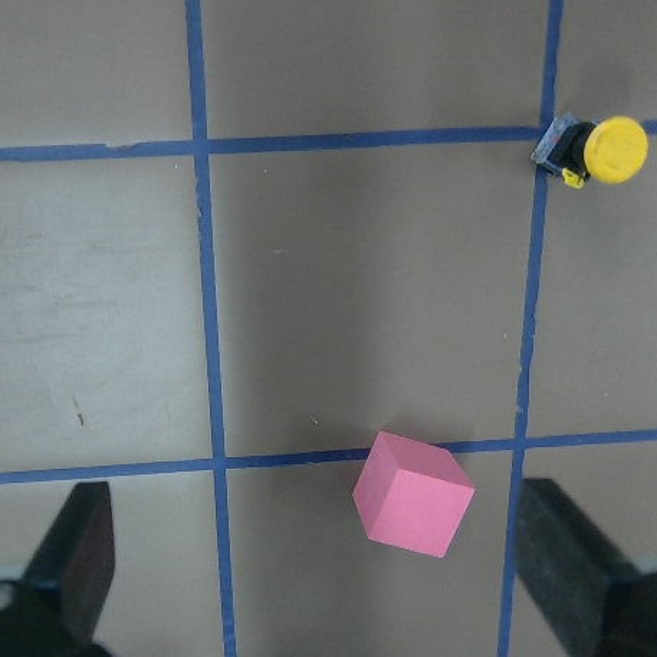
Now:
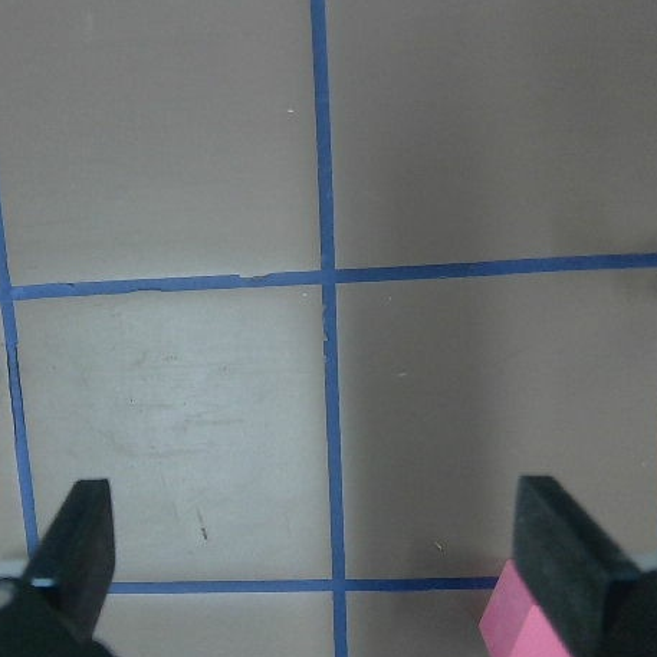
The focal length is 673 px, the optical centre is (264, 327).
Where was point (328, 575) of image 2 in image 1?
[208, 455]
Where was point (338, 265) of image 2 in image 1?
[211, 134]
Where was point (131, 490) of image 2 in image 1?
[1, 379]
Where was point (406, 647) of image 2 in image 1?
[284, 518]
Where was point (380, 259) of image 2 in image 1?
[254, 129]
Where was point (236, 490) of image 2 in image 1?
[111, 374]
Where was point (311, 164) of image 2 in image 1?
[179, 22]
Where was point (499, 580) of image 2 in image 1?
[371, 451]
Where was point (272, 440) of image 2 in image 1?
[147, 321]
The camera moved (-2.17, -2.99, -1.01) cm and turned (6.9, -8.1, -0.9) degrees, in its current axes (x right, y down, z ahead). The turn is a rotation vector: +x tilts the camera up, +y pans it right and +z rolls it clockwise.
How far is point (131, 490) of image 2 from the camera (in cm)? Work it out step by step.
Match in image 1: (1, 379)
Lens distortion: small
Without the rotation = (1, 379) rotated by (-6.9, 8.1, 0.9) degrees = (101, 454)
Disparity in y = 454 - 490 = -36 px
Pixels from centre = 454 - 327 = 127 px
Depth = (focal length * move down - pixels from centre * move ahead) / disparity = (673 * (-2.99) - 127 * (-1.01)) / (-36) = (-2012.27 - (-128.27)) / (-36) = -1884 / (-36) = 52.3 cm
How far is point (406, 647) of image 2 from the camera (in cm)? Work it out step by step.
Match in image 1: (284, 518)
Lens distortion: small
Without the rotation = (284, 518) rotated by (-6.9, 8.1, 0.9) degrees = (380, 614)
Disparity in y = 614 - 647 = -33 px
Pixels from centre = 614 - 327 = 287 px
Depth = (focal length * move down - pixels from centre * move ahead) / disparity = (673 * (-2.99) - 287 * (-1.01)) / (-33) = (-2012.27 - (-289.87)) / (-33) = -1722.4 / (-33) = 52.2 cm
